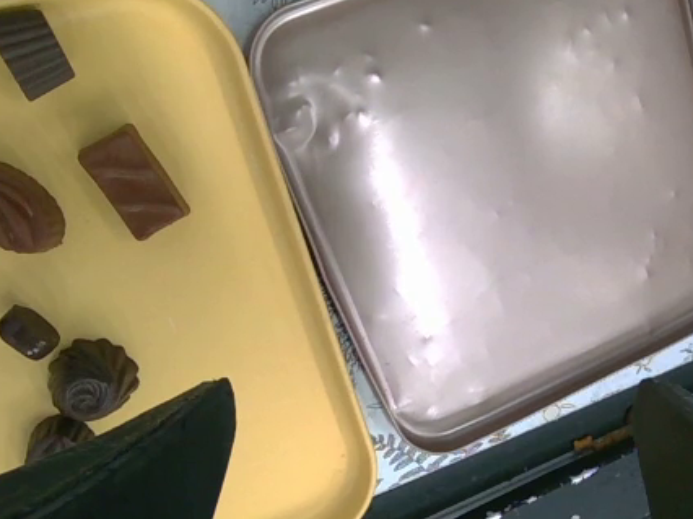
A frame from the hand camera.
Operator: Can I get the width of the chocolate at (x=126, y=170), in inches? Tell me briefly.
Robot: Roughly 0.8 in.
Operator: Tell me how long the chocolate at (x=126, y=170) is, end to end. (in inches) Tell me briefly.
Robot: 1.3 in or so.
